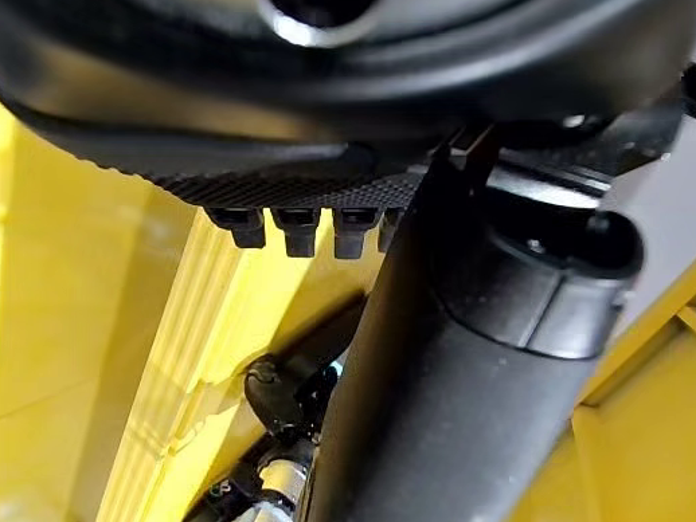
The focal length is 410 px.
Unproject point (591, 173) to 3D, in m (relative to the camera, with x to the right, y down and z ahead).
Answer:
(0.037, -0.013, 0.063)

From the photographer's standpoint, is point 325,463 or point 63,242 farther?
point 63,242

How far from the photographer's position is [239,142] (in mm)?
66

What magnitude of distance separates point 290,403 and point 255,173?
334 millimetres

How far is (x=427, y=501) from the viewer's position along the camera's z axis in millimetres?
81

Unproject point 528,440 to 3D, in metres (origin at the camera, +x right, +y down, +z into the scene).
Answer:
(0.034, 0.034, 0.075)

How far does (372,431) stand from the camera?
0.08 metres

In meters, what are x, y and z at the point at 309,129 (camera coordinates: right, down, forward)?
(-0.006, -0.020, 0.062)

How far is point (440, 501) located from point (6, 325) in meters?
0.67

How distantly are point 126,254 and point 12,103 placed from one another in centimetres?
63.7

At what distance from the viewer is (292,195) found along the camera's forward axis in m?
0.09

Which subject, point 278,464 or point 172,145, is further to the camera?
point 278,464

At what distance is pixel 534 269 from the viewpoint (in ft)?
0.20

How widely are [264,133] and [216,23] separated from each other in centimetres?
1.5

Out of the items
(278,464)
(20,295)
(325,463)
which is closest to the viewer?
(325,463)

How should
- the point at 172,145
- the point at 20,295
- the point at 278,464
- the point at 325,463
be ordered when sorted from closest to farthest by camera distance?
the point at 172,145 < the point at 325,463 < the point at 278,464 < the point at 20,295

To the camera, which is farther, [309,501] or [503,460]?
[309,501]

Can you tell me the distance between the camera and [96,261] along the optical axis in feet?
1.94

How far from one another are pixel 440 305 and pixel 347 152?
0.097ft

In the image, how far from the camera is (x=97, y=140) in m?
0.07

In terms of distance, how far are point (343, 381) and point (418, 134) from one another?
55 millimetres

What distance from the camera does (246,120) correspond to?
0.06 meters

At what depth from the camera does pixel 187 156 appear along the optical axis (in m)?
0.07
